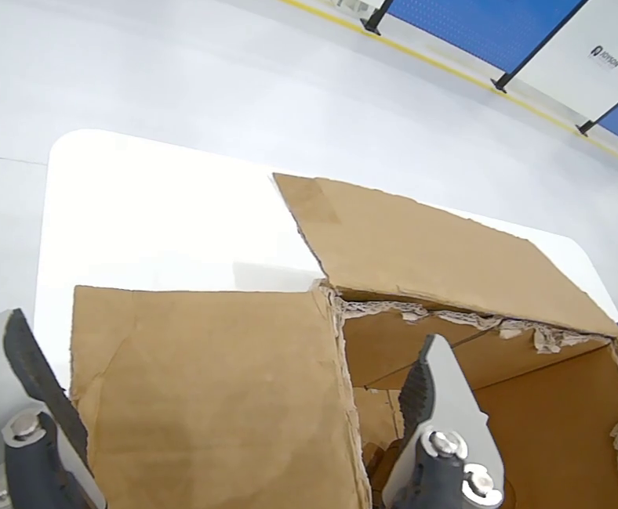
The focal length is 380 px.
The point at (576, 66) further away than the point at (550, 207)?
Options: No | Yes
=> Yes
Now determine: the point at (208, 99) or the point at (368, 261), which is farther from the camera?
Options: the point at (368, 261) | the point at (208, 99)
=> the point at (208, 99)
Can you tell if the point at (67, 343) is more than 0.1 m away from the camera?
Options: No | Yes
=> Yes
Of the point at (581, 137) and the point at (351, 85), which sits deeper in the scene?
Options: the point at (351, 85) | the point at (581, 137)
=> the point at (581, 137)
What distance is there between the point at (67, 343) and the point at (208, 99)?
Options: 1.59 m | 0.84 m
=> 1.59 m
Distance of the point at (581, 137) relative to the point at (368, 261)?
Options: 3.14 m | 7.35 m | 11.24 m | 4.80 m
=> 4.80 m
